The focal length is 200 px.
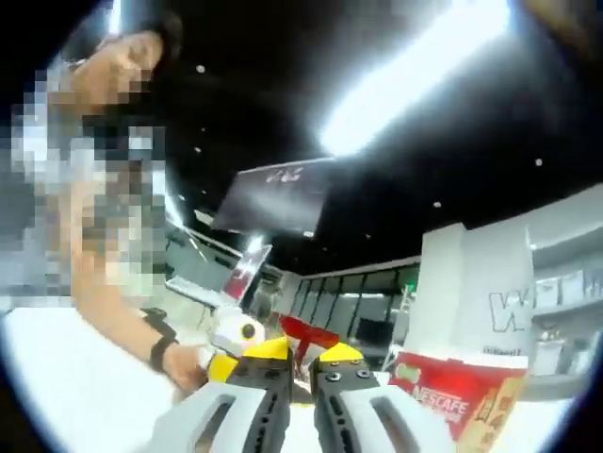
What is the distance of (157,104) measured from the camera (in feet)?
5.712

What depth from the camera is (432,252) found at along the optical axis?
92.52 inches

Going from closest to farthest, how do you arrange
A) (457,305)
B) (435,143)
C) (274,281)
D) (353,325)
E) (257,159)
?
(435,143), (457,305), (257,159), (353,325), (274,281)

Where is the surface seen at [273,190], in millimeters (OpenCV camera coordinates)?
(-119, -227, 806)

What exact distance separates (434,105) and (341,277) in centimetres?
440.6

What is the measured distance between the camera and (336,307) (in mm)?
4695

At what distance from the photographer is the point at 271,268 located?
5.640 meters

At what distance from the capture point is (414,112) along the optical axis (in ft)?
4.081

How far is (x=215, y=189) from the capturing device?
341.7 cm

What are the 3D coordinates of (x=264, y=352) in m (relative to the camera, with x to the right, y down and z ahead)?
(-0.018, 0.052, 0.086)

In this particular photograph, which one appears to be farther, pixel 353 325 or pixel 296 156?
pixel 353 325

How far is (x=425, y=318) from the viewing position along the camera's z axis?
6.657 ft

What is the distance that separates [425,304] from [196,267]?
5.000 metres

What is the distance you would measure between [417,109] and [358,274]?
3.885m

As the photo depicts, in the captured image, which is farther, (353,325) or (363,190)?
(353,325)

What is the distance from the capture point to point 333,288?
501.3 centimetres

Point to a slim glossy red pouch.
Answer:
(303,336)

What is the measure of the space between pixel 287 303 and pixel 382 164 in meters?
4.510
